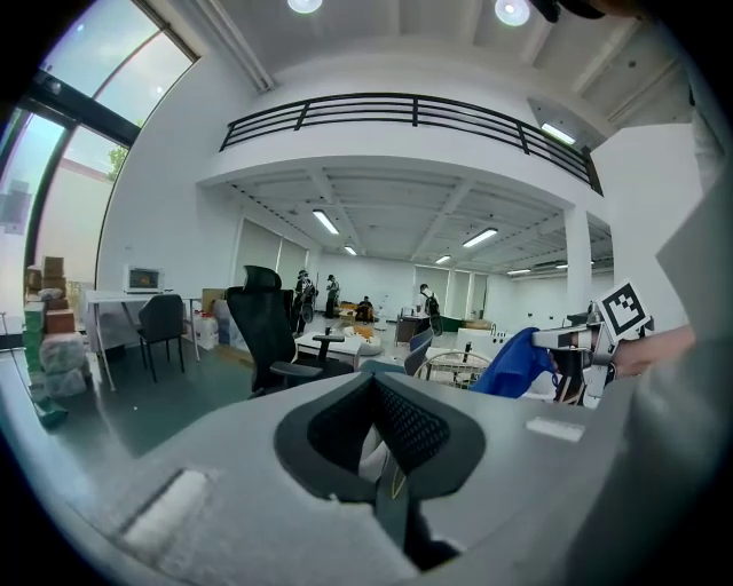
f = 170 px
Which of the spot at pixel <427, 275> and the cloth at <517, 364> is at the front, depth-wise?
The cloth at <517, 364>.
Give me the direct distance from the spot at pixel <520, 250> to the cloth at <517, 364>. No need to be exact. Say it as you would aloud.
Seventeen feet.
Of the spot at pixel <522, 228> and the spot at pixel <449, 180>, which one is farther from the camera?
The spot at pixel <522, 228>.
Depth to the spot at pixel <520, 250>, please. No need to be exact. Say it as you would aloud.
Twelve feet.
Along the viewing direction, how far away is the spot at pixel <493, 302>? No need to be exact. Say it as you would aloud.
Seventeen feet.
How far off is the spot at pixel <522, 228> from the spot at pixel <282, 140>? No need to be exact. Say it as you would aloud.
Thirteen feet.
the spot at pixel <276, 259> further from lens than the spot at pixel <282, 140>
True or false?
True.
